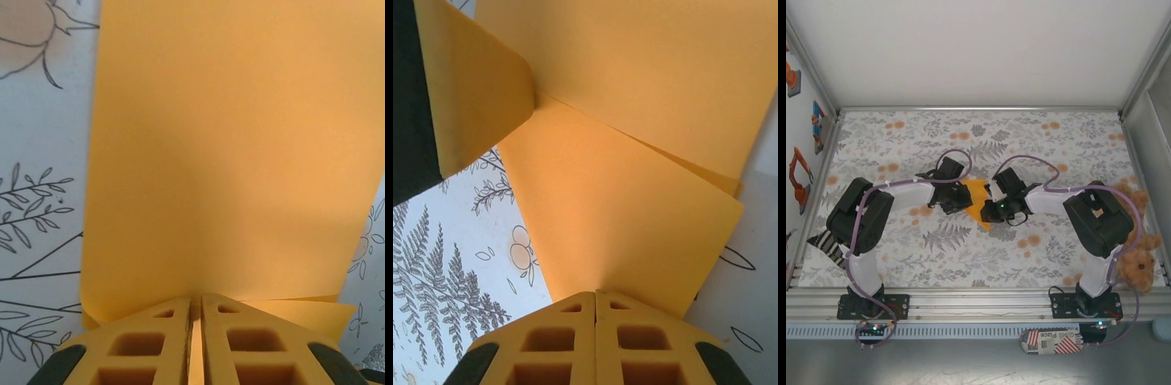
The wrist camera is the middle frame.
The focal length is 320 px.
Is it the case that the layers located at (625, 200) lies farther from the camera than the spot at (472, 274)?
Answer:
No.
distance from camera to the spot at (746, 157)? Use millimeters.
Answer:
66 mm.
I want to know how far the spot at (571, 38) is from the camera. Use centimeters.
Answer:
8.5 cm.
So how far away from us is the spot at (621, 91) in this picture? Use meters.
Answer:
0.080 m.
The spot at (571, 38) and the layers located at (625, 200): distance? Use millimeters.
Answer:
46 mm.
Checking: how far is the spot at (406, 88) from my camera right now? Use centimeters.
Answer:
6.0 cm.
